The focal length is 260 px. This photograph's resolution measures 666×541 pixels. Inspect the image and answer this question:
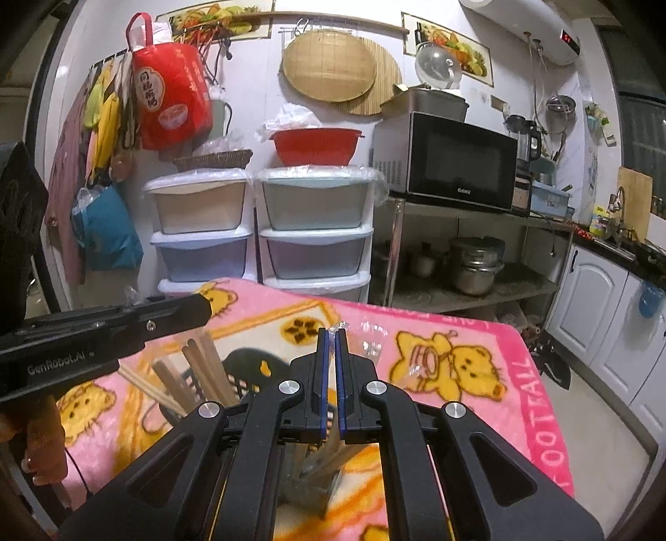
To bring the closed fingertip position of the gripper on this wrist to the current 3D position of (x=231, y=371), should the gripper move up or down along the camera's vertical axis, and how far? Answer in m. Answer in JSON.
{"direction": "down", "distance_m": 0.059}

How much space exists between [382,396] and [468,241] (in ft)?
3.460

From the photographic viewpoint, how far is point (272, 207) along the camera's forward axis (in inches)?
27.25

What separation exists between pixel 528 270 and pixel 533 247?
163mm

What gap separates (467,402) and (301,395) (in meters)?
0.353

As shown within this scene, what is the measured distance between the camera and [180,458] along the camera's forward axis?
4.8cm

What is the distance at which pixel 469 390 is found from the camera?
332 millimetres

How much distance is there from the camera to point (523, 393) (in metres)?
0.301

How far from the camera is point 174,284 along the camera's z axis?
723 millimetres

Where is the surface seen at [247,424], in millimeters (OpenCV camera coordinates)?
(-24, 43, 62)

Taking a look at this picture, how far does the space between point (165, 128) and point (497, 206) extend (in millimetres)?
1130

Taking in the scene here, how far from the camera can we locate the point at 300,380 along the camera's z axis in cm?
8.8

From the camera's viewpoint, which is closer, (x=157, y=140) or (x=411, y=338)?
(x=411, y=338)

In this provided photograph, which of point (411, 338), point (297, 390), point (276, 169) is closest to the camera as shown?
point (297, 390)

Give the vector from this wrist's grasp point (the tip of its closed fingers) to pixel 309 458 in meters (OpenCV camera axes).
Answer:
(-0.021, 0.138, 0.066)

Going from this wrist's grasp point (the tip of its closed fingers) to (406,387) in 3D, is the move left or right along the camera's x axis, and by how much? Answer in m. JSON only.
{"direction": "right", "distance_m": 0.115}

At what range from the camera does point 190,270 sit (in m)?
0.722

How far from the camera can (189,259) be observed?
27.72 inches

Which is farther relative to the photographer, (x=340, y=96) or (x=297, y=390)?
(x=340, y=96)

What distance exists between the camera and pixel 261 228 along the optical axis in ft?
2.391

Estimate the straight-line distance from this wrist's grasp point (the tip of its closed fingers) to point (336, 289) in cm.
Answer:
65.2

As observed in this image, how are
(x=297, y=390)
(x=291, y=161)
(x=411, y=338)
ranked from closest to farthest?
(x=297, y=390) < (x=411, y=338) < (x=291, y=161)

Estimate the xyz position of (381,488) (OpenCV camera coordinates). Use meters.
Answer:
(0.055, 0.233, 0.201)

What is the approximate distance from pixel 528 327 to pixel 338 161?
46.69 inches

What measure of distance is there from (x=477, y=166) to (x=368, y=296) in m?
0.592

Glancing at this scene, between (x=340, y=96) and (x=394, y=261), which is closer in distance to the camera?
(x=394, y=261)

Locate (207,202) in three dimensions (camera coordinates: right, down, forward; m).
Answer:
(-0.347, -0.203, 0.642)
